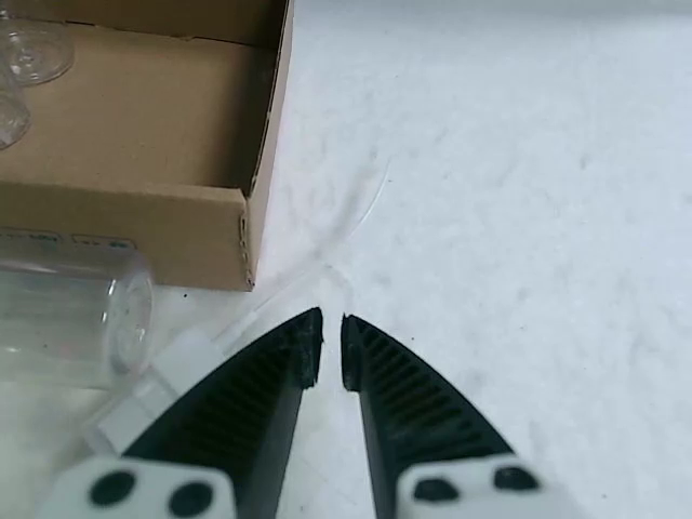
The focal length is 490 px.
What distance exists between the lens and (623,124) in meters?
0.267

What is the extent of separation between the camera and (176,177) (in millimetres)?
207

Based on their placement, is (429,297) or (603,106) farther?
(603,106)

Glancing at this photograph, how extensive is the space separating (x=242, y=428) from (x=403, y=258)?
0.396 feet

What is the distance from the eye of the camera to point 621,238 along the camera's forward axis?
0.221 metres

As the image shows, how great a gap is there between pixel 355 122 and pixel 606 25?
0.673 ft

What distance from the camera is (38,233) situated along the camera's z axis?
0.474 ft

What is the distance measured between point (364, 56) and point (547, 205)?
0.129 m

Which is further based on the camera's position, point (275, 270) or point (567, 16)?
point (567, 16)

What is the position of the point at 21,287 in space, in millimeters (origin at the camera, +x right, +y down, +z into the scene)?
(-93, 7, 135)

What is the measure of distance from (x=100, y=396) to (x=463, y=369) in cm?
12.3

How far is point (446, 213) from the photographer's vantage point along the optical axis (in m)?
0.216

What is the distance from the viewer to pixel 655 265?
215 mm

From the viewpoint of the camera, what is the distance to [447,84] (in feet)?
0.873

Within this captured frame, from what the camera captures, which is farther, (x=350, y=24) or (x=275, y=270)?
(x=350, y=24)

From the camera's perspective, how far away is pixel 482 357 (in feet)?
0.593

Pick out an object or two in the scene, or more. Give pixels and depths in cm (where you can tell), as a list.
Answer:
- bottle [64, 324]: 13.5 cm
- thin clear dip tube [358, 222]

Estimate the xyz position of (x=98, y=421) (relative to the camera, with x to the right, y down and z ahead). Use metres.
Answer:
(-0.076, 0.047, 0.144)
